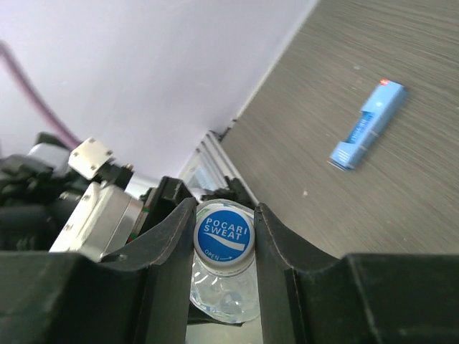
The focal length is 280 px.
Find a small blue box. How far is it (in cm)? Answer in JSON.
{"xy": [389, 94], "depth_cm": 46.1}
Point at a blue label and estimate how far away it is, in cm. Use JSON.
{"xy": [224, 232], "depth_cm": 13.5}
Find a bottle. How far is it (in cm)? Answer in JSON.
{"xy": [224, 293], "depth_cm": 16.7}
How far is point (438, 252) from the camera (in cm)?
39.4
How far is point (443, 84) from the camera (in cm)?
43.5
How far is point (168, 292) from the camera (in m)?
0.08
